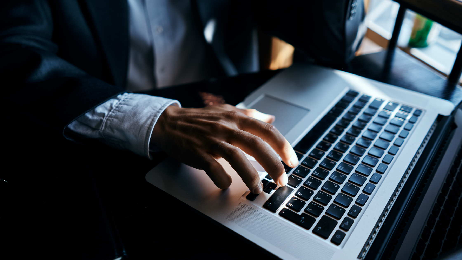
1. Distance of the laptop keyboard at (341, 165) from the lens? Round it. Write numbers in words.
thirty-six centimetres
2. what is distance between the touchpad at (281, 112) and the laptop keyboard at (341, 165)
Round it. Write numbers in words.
thirteen centimetres
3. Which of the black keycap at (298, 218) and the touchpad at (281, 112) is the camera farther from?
the touchpad
